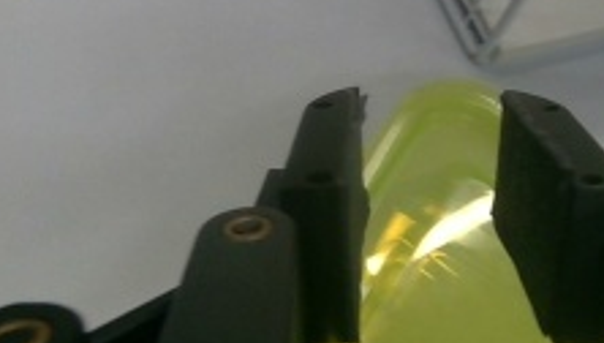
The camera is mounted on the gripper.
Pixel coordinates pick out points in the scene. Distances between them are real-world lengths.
| straight-line distance point column 34, row 161 to point column 153, row 9 | 7 centimetres |
| depth to point column 281, row 23 | 23 centimetres |
| range point column 281, row 23 to point column 12, row 77 | 9 centimetres |
